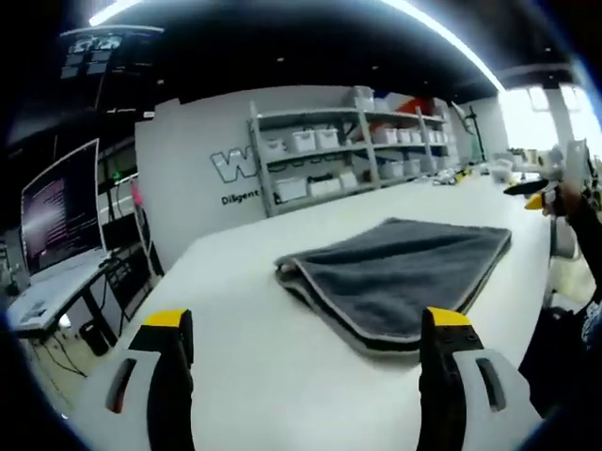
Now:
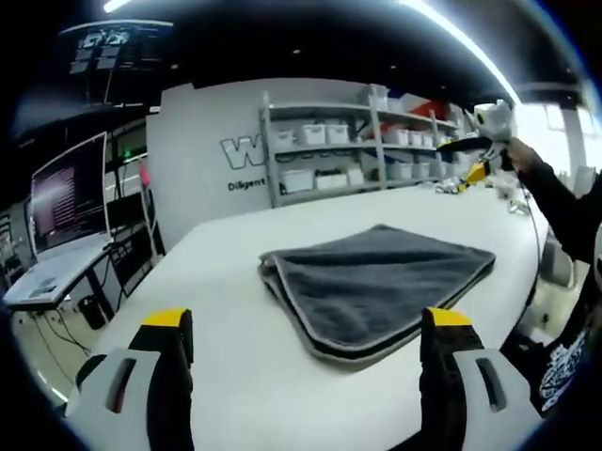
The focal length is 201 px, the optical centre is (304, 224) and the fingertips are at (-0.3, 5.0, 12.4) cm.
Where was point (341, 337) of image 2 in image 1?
[396, 330]
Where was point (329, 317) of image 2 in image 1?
[375, 312]
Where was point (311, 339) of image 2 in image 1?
[362, 338]
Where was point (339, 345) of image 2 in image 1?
[400, 338]
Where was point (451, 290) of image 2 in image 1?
[481, 269]
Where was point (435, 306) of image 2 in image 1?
[472, 286]
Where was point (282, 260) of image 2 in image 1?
[304, 262]
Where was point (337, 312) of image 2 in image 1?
[381, 306]
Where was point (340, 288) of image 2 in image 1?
[374, 282]
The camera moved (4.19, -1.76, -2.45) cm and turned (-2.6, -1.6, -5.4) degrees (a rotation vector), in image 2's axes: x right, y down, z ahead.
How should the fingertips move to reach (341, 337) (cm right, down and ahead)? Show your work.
In image 1: (396, 330)
Lens distortion: too large to triangulate
Depth by eye ≈ 18.3 cm
Right of the camera ≈ 3.8 cm
Down from the camera ≈ 11.8 cm
From the fingertips = (right, down, depth) - fingertips = (3.8, 11.8, 18.3) - (-0.3, 5.0, 12.4) = (4.1, 6.8, 5.9) cm
Between the fingers? no
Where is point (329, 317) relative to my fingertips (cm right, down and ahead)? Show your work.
In image 1: (375, 312)
Lens distortion: too large to triangulate
Depth by eye ≈ 22.1 cm
Right of the camera ≈ 3.0 cm
Down from the camera ≈ 11.1 cm
From the fingertips = (right, down, depth) - fingertips = (3.0, 11.1, 22.1) - (-0.3, 5.0, 12.4) = (3.3, 6.1, 9.7) cm
Between the fingers? no
